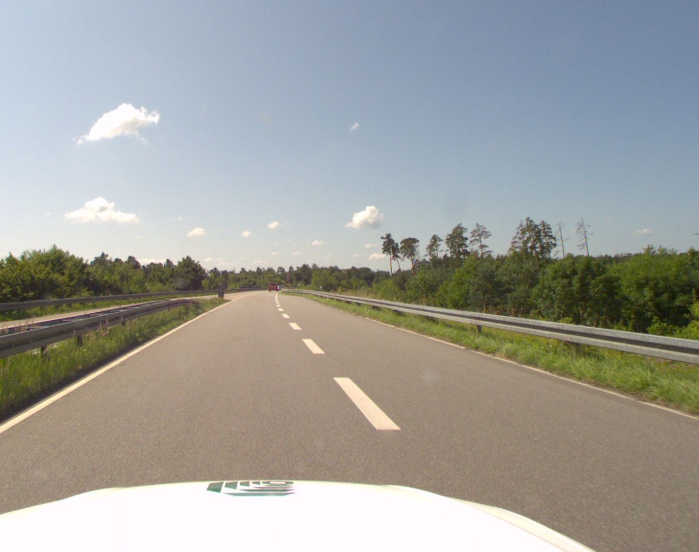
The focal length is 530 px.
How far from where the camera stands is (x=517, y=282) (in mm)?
59210

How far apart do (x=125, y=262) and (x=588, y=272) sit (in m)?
43.6

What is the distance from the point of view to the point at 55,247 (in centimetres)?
4634

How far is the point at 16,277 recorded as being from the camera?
31.5m

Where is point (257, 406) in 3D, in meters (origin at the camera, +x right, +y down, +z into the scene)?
(-1.16, 1.57, 6.32)

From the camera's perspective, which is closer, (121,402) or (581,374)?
(121,402)

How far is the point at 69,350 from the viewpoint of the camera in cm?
925

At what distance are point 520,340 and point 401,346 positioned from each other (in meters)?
2.98

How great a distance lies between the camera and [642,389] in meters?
7.95

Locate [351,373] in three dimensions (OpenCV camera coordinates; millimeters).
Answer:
(-71, 1626, 9101)

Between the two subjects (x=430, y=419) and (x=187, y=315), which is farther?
(x=187, y=315)

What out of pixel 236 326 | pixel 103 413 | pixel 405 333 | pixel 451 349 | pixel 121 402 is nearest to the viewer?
pixel 103 413

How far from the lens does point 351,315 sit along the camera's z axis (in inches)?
990

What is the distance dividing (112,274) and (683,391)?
197 feet

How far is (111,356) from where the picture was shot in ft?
33.9

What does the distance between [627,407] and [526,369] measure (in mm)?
2805

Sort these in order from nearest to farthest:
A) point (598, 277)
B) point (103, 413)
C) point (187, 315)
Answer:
point (103, 413) < point (187, 315) < point (598, 277)

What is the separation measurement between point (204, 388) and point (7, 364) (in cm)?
284

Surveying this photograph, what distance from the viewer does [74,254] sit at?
2051 inches

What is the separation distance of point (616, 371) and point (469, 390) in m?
2.29

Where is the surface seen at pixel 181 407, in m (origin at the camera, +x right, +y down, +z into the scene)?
(-2.12, 1.63, 6.30)

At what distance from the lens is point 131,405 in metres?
6.30

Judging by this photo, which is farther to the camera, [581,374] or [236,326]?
[236,326]
